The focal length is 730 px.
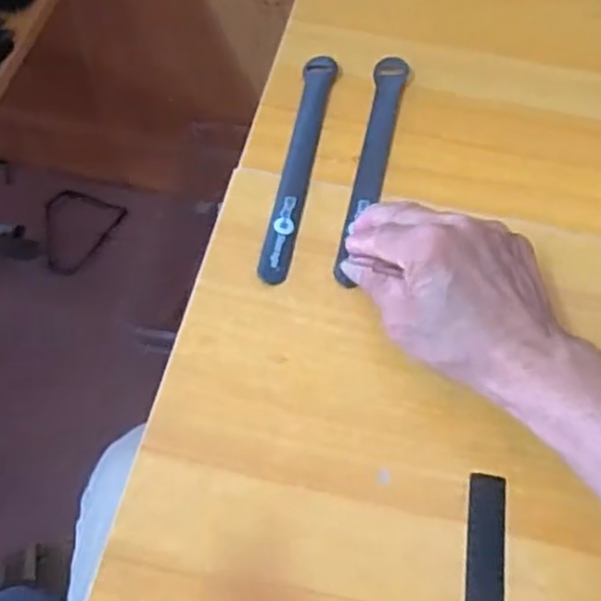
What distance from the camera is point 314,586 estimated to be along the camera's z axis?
0.380m

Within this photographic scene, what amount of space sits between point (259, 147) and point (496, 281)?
0.210 m

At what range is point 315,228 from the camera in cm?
48.4

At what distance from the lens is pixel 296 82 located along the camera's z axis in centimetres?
54.4

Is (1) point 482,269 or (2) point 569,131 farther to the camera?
(2) point 569,131

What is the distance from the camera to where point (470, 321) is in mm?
381

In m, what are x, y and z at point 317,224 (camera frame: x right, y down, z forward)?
(0.012, -0.051, 0.485)

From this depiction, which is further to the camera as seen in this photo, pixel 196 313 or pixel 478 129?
pixel 478 129

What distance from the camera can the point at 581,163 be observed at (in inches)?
20.14

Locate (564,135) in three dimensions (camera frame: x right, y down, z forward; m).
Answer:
(0.193, -0.120, 0.522)

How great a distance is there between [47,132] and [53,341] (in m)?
0.298

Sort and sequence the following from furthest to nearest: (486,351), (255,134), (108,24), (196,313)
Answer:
1. (108,24)
2. (255,134)
3. (196,313)
4. (486,351)

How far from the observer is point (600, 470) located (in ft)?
1.120

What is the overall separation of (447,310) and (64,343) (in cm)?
77.8

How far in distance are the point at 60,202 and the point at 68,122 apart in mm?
117

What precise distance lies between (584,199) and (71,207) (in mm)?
782

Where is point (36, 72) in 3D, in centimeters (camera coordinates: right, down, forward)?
(-37.0, -31.9, 100.6)

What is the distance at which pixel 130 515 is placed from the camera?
39.2cm

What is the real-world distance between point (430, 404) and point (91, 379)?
0.760 m

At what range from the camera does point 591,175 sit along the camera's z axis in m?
0.508

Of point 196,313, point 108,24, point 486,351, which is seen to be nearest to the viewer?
point 486,351

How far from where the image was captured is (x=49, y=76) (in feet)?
3.319

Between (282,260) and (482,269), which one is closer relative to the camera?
(482,269)
